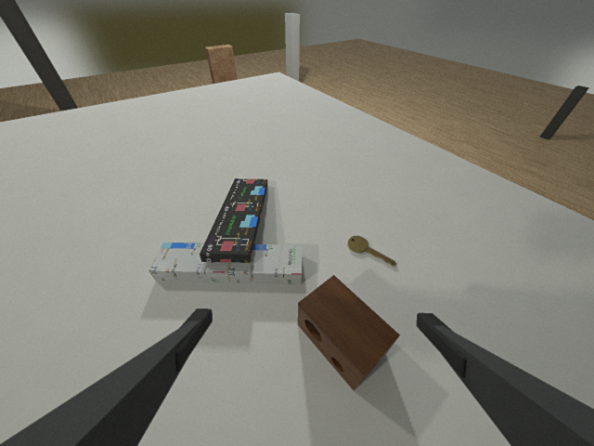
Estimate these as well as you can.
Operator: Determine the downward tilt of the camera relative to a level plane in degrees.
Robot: ~45 degrees
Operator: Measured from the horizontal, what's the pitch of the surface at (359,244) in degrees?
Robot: ~1 degree
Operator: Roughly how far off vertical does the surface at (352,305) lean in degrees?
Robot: ~90 degrees
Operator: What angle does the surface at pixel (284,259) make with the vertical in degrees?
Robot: ~90 degrees
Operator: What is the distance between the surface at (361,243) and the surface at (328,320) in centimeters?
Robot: ~11.1 centimetres
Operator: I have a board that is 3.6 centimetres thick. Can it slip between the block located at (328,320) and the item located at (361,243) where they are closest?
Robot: yes
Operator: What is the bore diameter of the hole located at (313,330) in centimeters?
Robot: ~1.8 centimetres
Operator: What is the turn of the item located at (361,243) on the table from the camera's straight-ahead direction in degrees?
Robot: ~51 degrees
